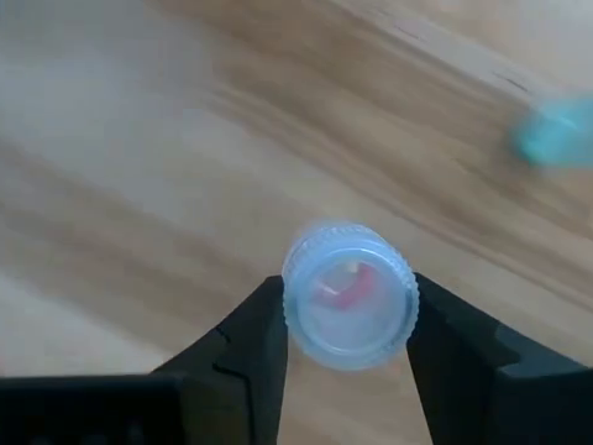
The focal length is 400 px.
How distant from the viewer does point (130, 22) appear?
0.17 metres

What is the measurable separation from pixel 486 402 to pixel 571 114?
0.379ft

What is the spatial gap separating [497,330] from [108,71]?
0.17 m

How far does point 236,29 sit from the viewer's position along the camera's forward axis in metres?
0.17

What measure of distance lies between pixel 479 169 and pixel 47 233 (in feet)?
0.62

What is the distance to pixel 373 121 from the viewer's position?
16.6 centimetres

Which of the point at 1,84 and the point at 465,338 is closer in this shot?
the point at 465,338

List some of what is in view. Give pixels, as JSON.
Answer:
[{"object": "small clear bottle", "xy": [347, 297]}]

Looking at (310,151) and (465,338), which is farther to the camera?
(310,151)

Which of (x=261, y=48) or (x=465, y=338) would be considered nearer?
(x=465, y=338)

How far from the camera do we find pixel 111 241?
177 millimetres

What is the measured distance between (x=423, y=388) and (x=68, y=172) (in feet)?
0.54

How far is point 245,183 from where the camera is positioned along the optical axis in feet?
0.56

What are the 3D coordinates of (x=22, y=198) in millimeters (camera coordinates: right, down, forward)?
(-119, -10, 177)

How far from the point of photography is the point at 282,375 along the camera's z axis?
9.3cm

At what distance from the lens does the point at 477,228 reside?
16.8cm

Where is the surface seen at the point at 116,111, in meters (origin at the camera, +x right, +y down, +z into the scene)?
(-0.076, -0.047, 0.171)

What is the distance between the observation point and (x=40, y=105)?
17.2 centimetres
